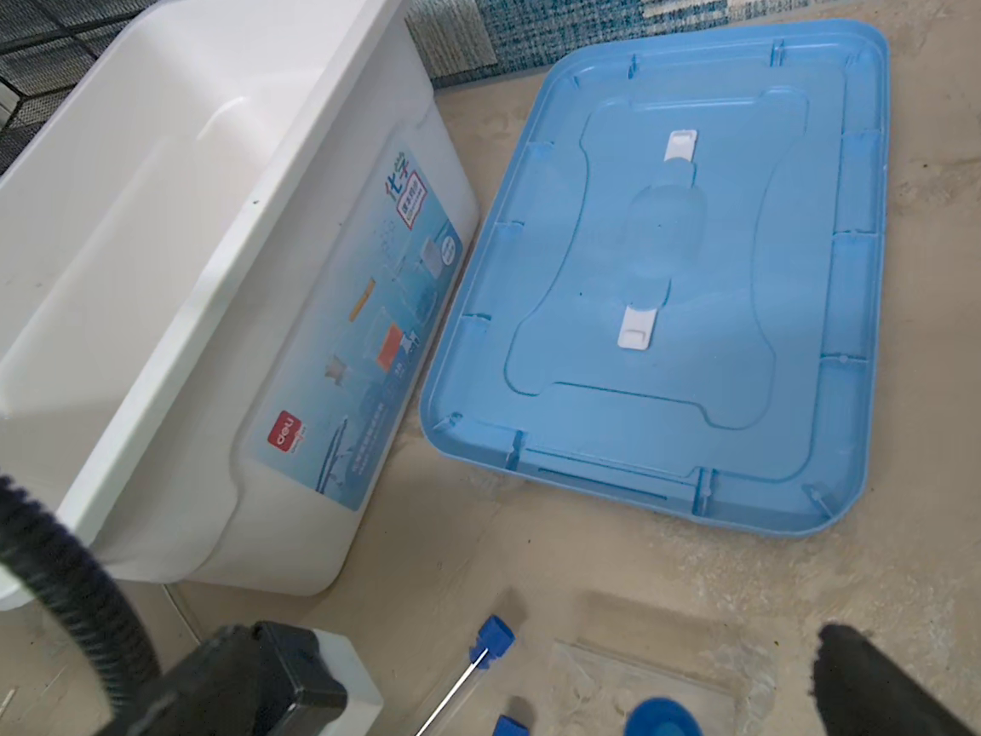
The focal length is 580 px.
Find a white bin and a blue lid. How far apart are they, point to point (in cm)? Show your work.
White bin: pixel (207, 365), depth ≈ 22.8 cm
Blue lid: pixel (656, 361), depth ≈ 33.1 cm
Difference in the image plane ≈ 19.9 cm
Depth difference = 33.1 − 22.8 = 10.3 cm
Total distance = √(difference in the image plane² + depth difference²) = √(19.9² + 10.3²) = 22.4 cm
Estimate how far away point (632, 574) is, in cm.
28.7
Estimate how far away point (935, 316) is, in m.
0.297
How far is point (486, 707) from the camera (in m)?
0.280
